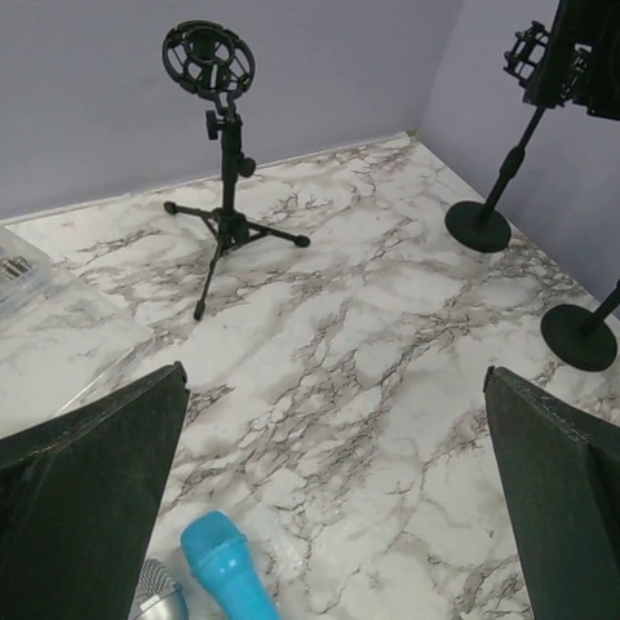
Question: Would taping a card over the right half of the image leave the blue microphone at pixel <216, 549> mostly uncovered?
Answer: yes

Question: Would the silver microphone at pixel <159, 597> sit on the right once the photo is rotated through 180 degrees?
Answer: yes

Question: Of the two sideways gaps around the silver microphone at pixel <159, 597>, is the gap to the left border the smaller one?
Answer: yes

